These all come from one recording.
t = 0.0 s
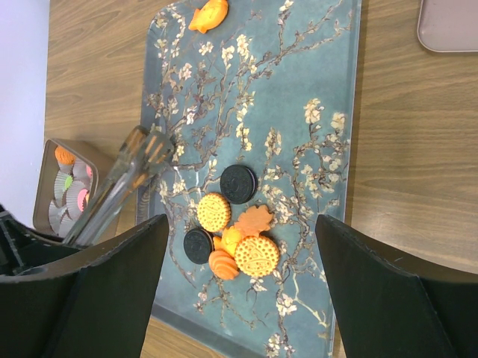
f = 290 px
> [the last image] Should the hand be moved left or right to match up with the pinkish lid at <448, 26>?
right
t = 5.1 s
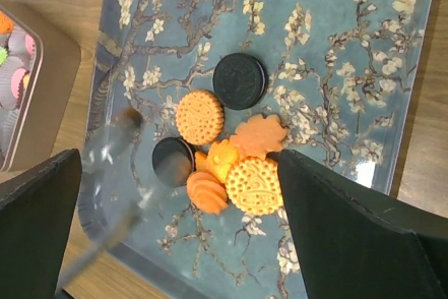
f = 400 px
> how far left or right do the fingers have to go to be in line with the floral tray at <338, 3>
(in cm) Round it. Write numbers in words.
eleven centimetres right
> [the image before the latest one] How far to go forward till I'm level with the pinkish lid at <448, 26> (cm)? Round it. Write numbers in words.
seventeen centimetres
